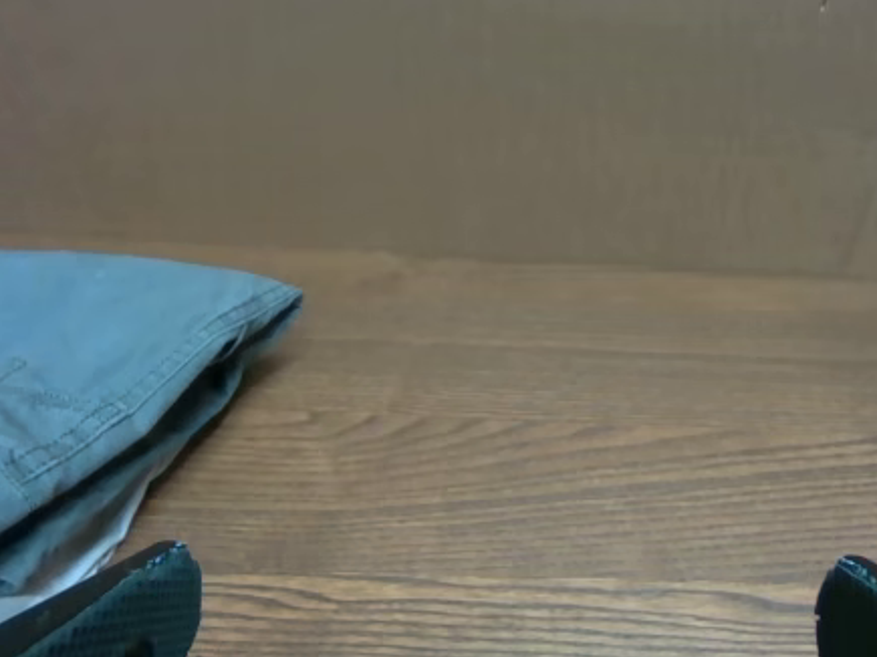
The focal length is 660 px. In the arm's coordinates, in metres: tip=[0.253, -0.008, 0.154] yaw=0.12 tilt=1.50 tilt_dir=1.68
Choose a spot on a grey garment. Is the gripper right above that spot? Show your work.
Grey garment: pixel (31, 387)
Where the gripper would land: below the picture
Gap right in the picture ≈ -0.200 m
Gap up in the picture ≈ 0.166 m
Picture right, in the arm's axes = (cos(yaw), sin(yaw)) = (cos(0.12), sin(0.12)) = (0.993, 0.120)
Picture up, in the arm's axes = (-sin(yaw), cos(yaw)) = (-0.120, 0.993)
Move = gap right × picture right + gap up × picture up = -0.200 × (0.993, 0.120) + 0.166 × (-0.120, 0.993) = (-0.219, 0.141) m
Goal = tip + move = (0.253, -0.008) + (-0.219, 0.141) = (0.034, 0.133) m
Length of the move = √((-0.219)² + 0.141²) = 0.260 m
Lined up (within 0.02 m)? 0.260 ≥ 0.02, so no
